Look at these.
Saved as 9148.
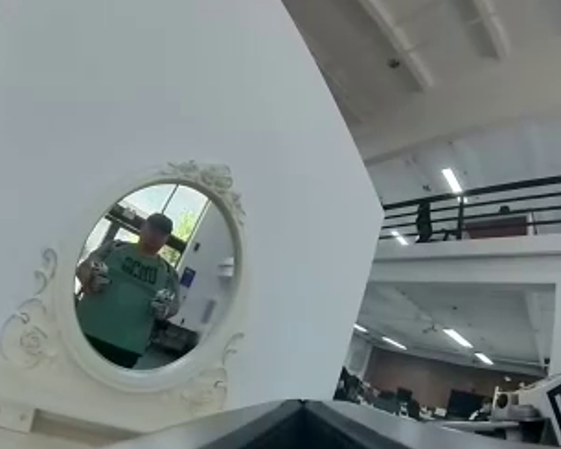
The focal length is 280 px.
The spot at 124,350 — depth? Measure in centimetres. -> 69
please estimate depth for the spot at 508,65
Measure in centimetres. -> 375
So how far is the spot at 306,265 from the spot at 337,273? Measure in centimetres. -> 20
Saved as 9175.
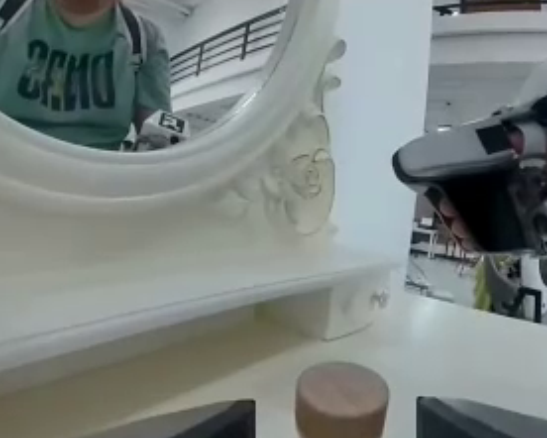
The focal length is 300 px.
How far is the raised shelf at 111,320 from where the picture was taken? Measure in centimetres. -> 16
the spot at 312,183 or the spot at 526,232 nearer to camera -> spot at 526,232
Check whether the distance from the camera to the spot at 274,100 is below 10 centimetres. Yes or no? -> no
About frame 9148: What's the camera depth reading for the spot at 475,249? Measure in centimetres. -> 253
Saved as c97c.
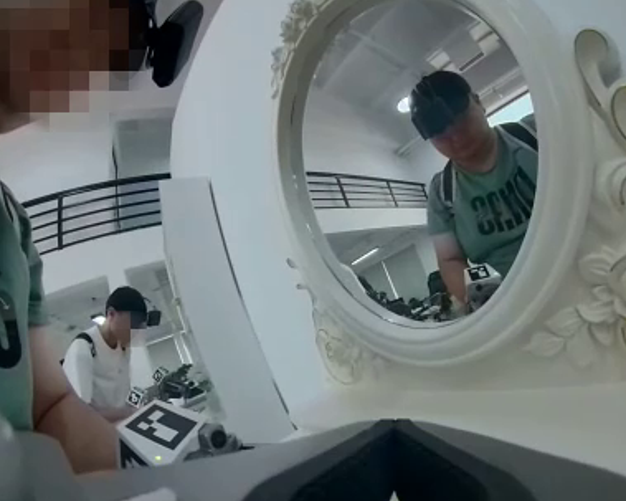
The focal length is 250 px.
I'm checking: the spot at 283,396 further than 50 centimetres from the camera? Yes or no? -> yes
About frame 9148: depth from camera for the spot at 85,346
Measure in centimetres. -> 60
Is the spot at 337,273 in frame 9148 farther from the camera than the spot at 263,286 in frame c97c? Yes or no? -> yes
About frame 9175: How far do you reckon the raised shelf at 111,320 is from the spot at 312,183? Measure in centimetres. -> 32
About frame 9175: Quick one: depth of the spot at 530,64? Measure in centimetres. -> 184
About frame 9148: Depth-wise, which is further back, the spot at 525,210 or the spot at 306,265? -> spot at 525,210
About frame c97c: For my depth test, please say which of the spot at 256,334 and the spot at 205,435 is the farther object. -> spot at 256,334
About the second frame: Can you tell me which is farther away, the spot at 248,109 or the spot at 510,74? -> spot at 510,74
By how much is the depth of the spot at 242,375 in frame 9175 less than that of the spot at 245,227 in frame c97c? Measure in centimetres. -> 68
